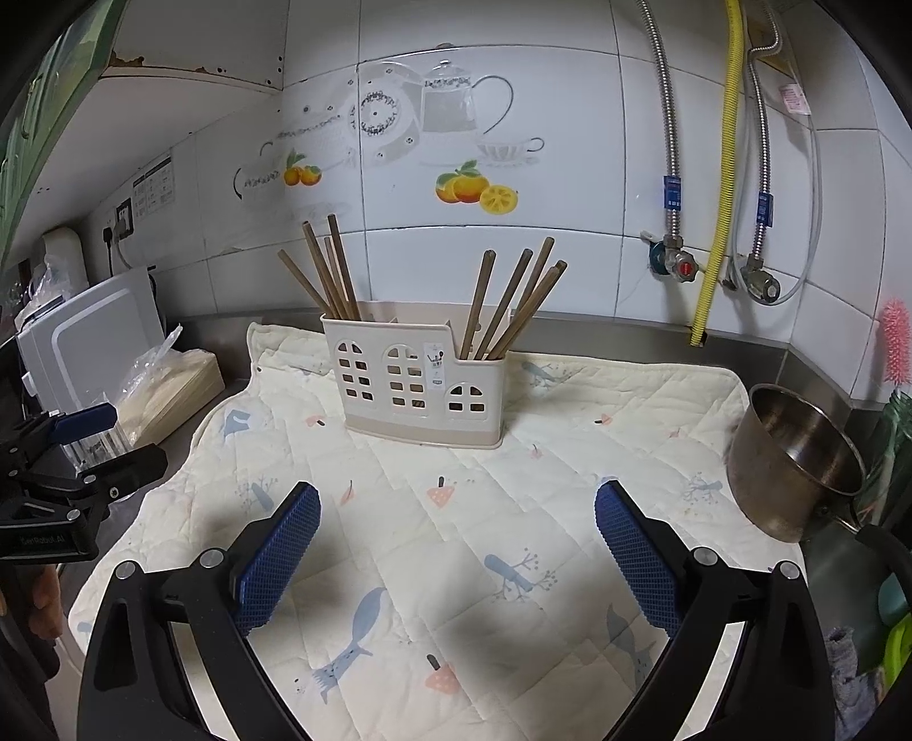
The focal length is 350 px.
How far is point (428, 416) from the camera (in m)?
0.370
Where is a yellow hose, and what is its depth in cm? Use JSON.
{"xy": [698, 320], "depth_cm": 37.6}
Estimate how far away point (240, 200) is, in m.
0.417
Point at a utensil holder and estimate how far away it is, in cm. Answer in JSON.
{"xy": [403, 382], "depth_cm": 35.5}
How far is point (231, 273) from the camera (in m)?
0.487
